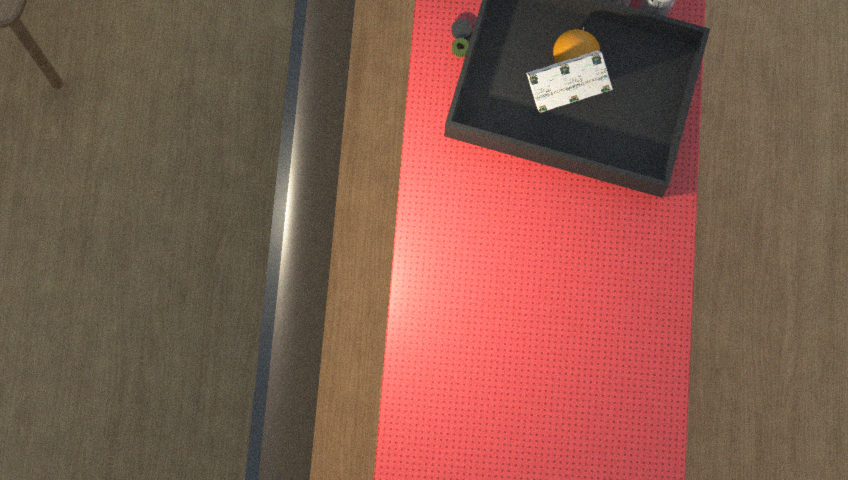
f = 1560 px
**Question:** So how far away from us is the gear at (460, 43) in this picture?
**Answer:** approx. 2.81 m

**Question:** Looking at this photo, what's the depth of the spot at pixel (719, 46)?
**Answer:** approx. 3.70 m

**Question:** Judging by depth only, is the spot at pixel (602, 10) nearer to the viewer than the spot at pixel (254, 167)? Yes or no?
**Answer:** yes

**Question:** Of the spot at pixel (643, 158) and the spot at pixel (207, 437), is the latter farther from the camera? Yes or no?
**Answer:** yes

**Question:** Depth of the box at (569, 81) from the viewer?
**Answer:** approx. 2.67 m

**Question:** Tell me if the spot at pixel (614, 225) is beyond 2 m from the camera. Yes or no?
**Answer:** yes

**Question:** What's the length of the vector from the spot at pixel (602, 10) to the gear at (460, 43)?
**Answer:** approx. 0.26 m

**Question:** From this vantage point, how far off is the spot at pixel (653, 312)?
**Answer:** approx. 2.71 m

